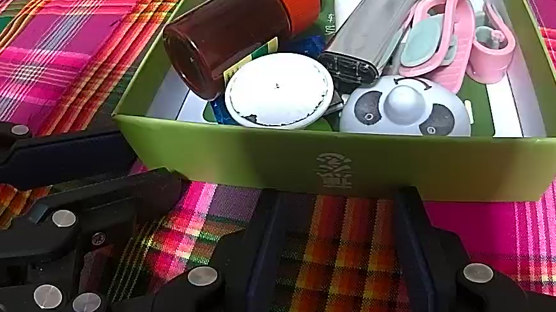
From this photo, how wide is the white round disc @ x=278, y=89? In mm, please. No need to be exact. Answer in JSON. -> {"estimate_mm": 34}
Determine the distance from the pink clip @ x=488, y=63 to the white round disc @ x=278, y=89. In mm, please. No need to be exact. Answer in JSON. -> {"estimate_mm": 88}
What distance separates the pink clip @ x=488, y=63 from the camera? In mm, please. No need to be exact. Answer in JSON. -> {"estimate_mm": 154}
